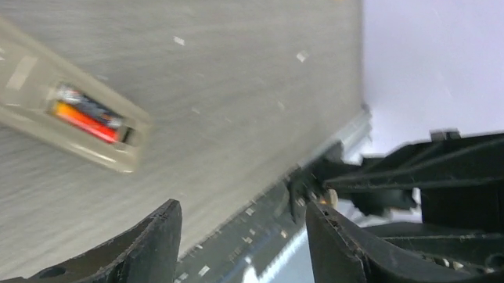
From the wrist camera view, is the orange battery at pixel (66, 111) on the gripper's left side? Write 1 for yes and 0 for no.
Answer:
1
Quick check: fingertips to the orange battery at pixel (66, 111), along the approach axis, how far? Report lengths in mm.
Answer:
Approximately 67 mm.
